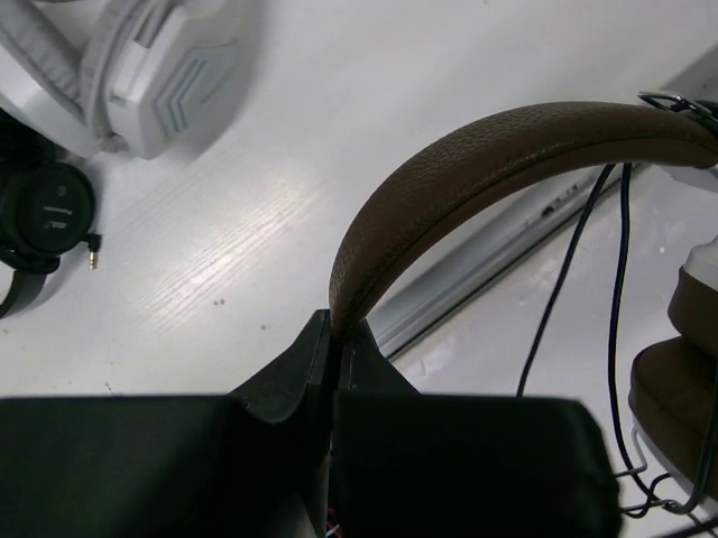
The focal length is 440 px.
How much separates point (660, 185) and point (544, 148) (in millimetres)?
332

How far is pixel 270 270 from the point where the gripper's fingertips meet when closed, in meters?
0.215

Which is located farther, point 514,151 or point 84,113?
point 84,113

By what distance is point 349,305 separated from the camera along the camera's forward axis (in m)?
0.110

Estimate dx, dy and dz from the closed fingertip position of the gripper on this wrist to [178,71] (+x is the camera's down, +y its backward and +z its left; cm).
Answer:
(-13.3, -10.2, 9.8)

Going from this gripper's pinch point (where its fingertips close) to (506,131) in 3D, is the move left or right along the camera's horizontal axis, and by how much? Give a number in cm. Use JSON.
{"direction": "right", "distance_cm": 4.0}

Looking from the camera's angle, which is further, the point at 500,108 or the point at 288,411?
the point at 500,108

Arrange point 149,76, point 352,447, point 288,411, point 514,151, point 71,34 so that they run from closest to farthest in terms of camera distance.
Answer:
1. point 352,447
2. point 288,411
3. point 514,151
4. point 149,76
5. point 71,34

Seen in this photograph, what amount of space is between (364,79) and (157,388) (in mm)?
299

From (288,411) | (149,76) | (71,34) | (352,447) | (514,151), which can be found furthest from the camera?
(71,34)

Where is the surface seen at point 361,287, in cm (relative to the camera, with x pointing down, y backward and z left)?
(0.4, -10.8, -0.1)

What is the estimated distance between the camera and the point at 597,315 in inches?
14.33

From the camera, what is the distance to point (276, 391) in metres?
0.082

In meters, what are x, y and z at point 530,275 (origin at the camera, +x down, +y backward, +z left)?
(0.002, -0.358, -0.139)

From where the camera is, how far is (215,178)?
13.44 inches

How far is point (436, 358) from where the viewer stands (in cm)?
36.4

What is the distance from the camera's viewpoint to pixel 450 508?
29 mm

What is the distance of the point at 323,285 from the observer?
14.03 inches

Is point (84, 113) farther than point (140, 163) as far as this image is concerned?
No

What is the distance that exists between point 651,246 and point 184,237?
378 millimetres

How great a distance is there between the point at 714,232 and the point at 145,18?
438 millimetres

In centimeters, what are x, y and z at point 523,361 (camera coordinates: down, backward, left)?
(7.4, -36.7, -13.7)

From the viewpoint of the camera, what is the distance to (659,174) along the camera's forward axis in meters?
0.354

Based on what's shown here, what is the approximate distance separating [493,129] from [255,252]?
27.1 centimetres

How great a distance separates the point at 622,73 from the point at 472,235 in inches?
6.74

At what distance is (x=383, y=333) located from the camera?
366 millimetres

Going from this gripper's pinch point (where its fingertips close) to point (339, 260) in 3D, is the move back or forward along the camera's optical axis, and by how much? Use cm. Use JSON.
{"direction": "back", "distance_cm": 2.8}
